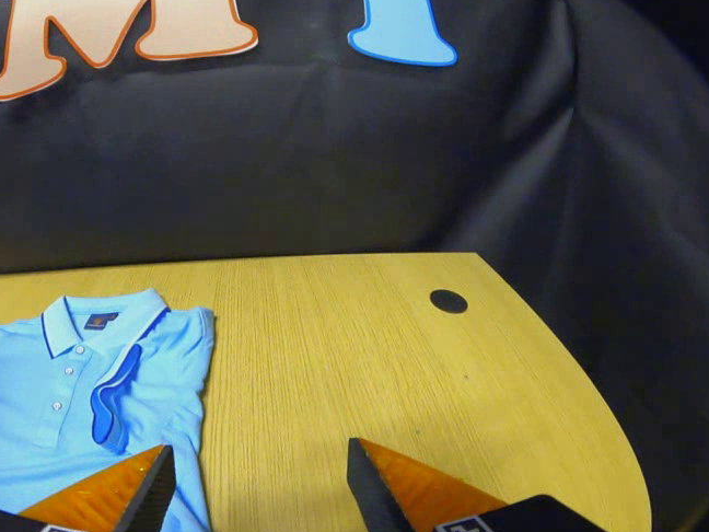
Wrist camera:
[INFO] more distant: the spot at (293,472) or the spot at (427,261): the spot at (427,261)
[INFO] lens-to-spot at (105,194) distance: 37.9 centimetres
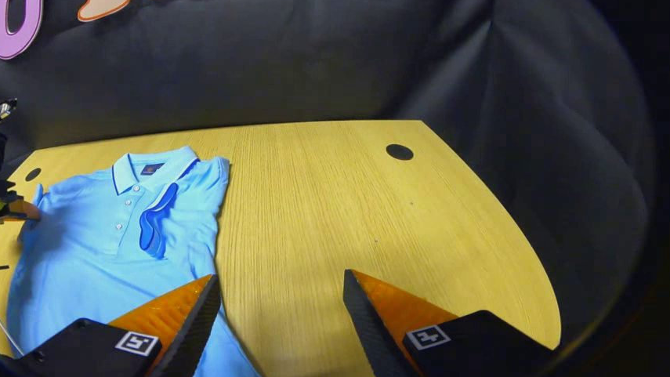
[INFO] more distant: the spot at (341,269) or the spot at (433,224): the spot at (433,224)
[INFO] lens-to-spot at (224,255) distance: 25.7 centimetres
